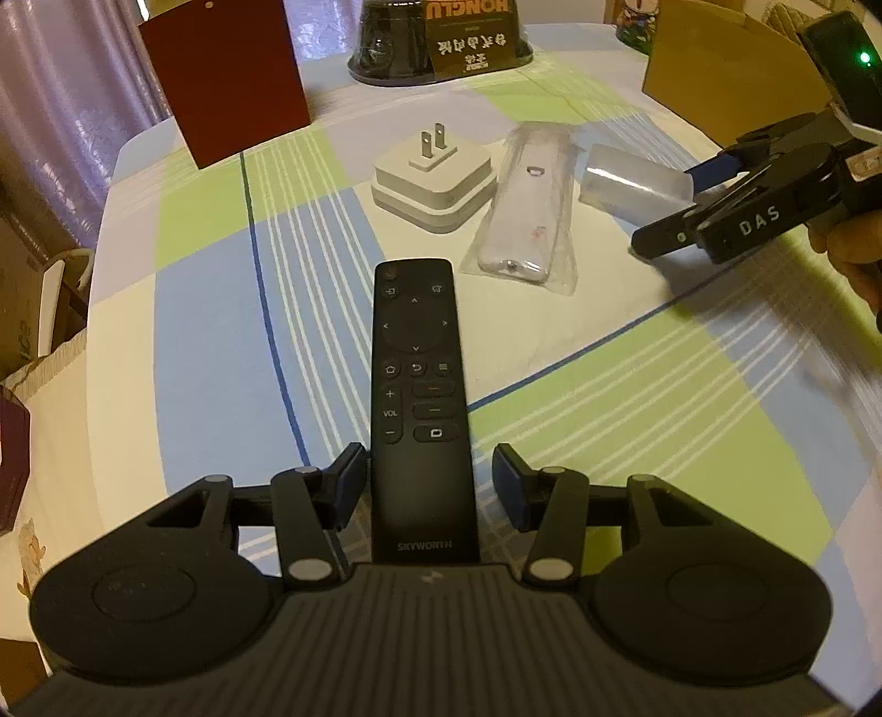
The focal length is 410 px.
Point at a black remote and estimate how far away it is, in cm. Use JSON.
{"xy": [424, 511], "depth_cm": 13.7}
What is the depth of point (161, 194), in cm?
26.9
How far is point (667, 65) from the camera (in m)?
0.285
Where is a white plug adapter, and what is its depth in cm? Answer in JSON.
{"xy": [430, 182], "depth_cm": 21.2}
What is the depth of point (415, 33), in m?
0.292
